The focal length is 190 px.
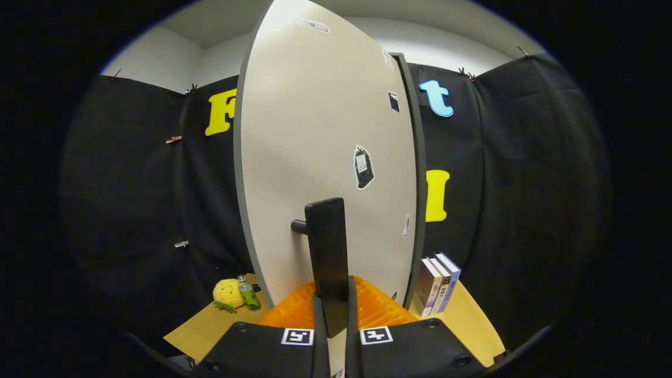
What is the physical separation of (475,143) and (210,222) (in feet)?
4.882

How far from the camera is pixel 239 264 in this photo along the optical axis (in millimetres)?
878

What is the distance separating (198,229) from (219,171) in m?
0.404

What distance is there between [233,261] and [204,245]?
0.205m

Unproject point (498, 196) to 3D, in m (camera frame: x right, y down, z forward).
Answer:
(0.894, 0.031, 0.775)

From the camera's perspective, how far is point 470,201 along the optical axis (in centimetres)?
81.0

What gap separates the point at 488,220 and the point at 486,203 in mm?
110

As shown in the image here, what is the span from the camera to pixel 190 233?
84.8 centimetres

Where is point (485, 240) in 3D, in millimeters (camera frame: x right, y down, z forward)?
(835, 317, 790)

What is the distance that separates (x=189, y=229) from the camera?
0.847 metres

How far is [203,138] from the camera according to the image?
82.9cm

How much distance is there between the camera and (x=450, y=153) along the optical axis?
31.83 inches

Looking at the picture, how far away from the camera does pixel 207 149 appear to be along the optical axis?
0.837 metres

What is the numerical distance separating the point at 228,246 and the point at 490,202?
4.711 ft

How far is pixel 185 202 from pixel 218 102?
669 millimetres

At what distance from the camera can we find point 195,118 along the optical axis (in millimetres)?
819

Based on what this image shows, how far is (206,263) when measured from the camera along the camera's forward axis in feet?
2.816

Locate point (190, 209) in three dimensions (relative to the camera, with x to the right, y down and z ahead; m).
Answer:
(-0.821, 0.118, 0.848)
